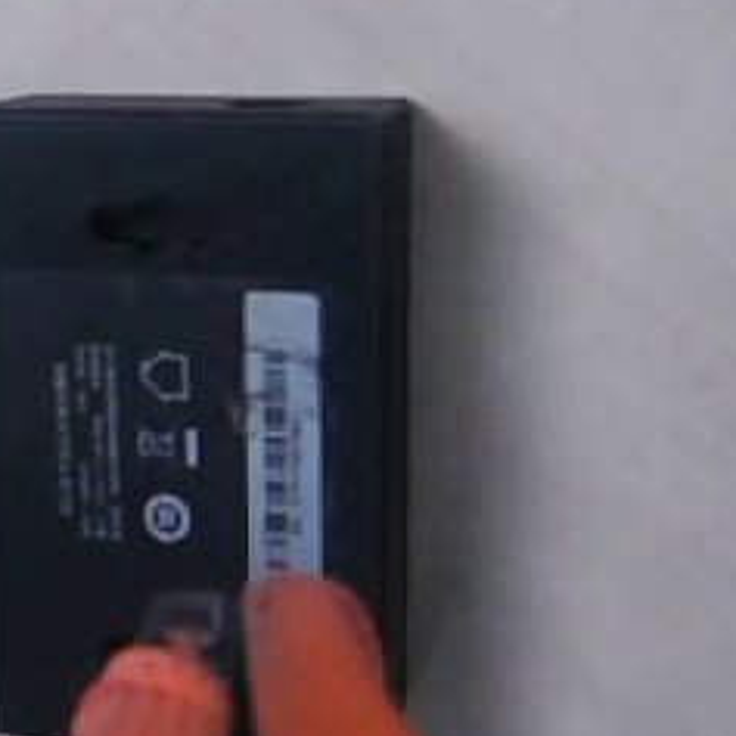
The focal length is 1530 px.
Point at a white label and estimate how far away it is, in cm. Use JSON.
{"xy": [281, 324], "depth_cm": 17.3}
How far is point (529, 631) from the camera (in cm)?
19.6
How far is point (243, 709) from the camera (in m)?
0.099
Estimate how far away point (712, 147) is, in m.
0.179
